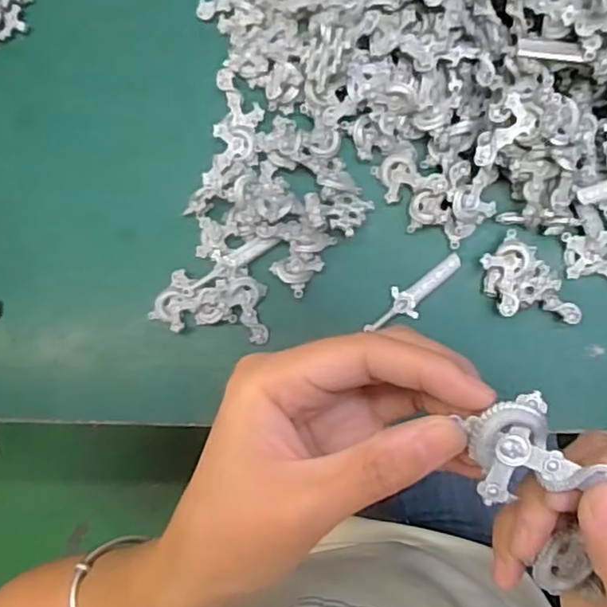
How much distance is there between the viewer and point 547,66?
0.383m

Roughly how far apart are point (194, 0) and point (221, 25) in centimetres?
2.7

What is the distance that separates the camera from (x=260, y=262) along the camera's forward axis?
1.417 ft

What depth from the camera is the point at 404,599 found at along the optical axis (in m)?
0.319

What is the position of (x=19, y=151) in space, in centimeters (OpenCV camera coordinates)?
(-19.9, -10.2, 47.0)

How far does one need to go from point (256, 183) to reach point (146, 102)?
4.15 inches

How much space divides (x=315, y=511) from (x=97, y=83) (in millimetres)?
386

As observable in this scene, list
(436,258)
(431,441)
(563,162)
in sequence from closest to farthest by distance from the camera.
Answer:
(431,441)
(563,162)
(436,258)

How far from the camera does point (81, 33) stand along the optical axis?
0.474 m

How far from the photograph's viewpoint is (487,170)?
40.7 centimetres

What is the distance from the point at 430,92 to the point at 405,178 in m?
0.050

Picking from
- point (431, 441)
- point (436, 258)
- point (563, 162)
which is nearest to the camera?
point (431, 441)

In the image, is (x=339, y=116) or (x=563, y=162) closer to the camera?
(x=563, y=162)

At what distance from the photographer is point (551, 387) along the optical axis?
1.305 ft

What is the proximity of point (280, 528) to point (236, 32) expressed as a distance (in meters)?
0.367

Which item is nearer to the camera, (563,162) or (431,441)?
(431,441)

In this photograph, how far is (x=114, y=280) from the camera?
0.453 meters

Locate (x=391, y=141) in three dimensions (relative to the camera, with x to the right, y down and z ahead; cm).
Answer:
(5.7, -10.0, 42.8)

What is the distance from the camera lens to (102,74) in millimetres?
469

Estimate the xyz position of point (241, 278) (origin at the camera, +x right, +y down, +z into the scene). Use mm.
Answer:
(-40, -14, 423)

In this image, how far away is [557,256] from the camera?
0.410 m

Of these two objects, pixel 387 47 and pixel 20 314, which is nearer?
pixel 387 47

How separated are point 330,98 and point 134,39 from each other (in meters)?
0.146
